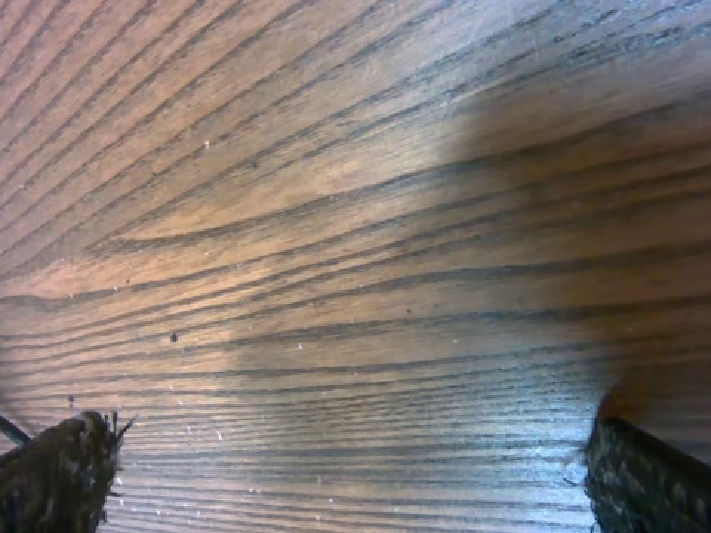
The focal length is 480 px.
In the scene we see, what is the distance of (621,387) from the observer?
9.3cm

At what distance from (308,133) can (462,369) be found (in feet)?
0.21

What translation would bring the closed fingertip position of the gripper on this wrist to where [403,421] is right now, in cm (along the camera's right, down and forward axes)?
(1.1, 0.4, 2.3)

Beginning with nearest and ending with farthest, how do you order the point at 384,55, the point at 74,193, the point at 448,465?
1. the point at 384,55
2. the point at 448,465
3. the point at 74,193

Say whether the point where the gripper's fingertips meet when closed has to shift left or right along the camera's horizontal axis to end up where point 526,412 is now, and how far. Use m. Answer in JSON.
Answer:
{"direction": "right", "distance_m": 0.036}

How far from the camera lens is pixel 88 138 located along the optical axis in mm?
138

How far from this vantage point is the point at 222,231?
126 millimetres

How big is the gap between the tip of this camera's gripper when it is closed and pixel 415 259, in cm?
3.9

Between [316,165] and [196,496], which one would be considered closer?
[316,165]

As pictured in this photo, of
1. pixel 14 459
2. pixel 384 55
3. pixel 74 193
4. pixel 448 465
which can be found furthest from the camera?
pixel 74 193

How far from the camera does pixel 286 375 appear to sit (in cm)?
13.0

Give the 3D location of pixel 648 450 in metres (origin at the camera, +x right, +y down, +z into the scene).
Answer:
(0.048, 0.030, 0.078)

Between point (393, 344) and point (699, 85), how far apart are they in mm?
76

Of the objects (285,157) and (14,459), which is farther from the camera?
(285,157)

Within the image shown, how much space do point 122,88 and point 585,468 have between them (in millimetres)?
145

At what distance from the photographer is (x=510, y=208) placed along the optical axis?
3.65 inches

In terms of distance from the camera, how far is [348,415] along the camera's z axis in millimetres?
125

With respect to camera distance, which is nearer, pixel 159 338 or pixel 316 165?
pixel 316 165

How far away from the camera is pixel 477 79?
3.50 inches

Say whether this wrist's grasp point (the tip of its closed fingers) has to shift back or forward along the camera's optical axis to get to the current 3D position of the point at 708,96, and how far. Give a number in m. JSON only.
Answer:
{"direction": "back", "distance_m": 0.020}

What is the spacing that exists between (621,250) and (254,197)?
81 mm

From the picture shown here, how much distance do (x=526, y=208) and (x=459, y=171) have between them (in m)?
0.01

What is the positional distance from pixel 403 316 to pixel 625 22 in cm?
6.9

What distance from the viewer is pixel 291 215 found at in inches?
4.53

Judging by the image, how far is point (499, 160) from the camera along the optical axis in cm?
9.1

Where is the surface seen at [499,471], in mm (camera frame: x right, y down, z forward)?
(33, 47, 110)

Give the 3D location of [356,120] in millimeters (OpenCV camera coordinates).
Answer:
(0, -31, 101)
